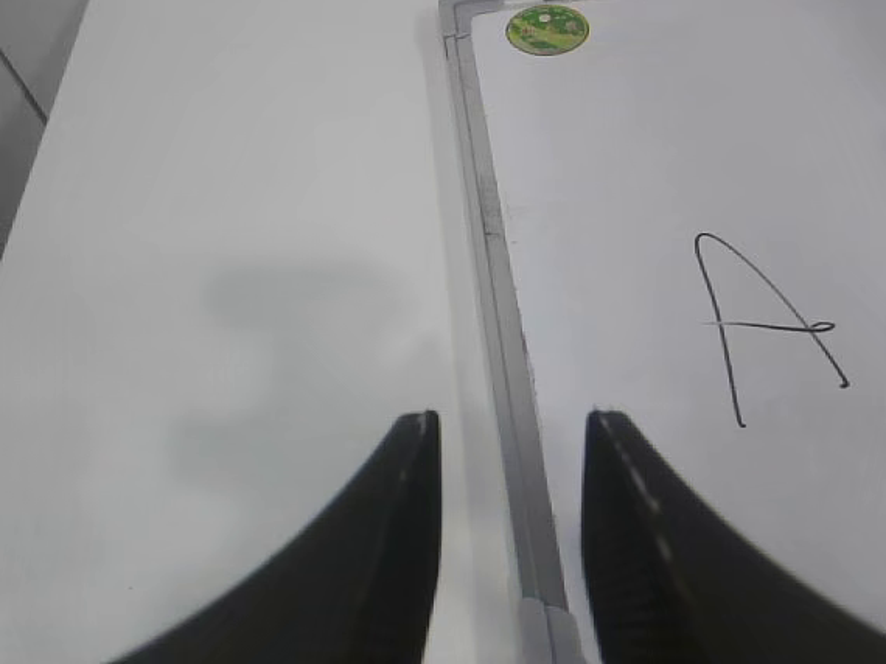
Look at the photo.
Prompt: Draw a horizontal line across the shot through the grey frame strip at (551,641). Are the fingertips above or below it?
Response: Above

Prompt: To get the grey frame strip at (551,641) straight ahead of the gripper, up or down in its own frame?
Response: Down

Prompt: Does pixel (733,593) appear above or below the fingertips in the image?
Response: Below

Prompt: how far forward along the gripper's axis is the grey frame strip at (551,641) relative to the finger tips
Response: 12.6 centimeters

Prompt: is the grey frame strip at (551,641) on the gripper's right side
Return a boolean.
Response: True

